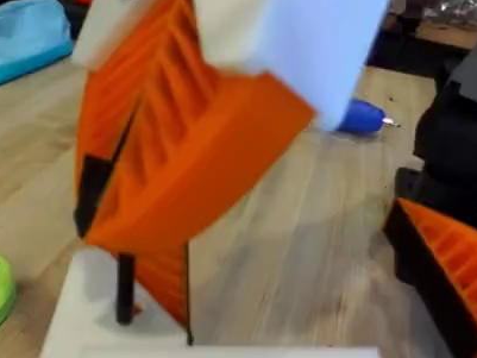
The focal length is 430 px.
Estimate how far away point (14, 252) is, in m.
0.386
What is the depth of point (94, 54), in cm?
15.7
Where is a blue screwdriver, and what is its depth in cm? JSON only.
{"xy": [359, 114], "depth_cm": 59.1}
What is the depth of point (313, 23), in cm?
9.6
